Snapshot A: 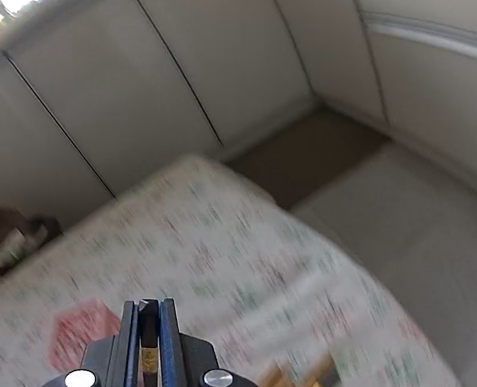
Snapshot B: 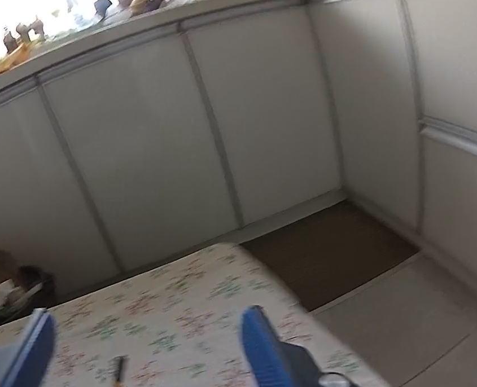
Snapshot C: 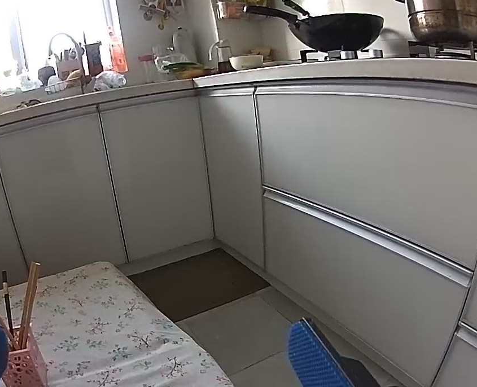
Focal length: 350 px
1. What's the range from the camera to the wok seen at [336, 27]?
94.4 centimeters
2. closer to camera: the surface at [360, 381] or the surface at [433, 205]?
The surface at [360, 381]
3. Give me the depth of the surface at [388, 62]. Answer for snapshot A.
76.7 centimeters
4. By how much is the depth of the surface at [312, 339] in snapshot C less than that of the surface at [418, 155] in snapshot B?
68.7 centimeters
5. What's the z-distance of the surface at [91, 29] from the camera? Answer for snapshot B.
119.8 centimeters
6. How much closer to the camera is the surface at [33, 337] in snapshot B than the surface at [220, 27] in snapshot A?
91.6 centimeters
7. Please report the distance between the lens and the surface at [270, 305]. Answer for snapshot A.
38.6 centimeters
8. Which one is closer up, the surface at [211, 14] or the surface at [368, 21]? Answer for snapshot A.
The surface at [368, 21]
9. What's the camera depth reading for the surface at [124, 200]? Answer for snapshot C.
128.0 centimeters
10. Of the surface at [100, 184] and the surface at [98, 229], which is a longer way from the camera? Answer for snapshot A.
The surface at [100, 184]
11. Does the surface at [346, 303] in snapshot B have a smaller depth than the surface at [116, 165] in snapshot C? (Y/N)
Y
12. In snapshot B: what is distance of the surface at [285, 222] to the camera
116.6 centimeters
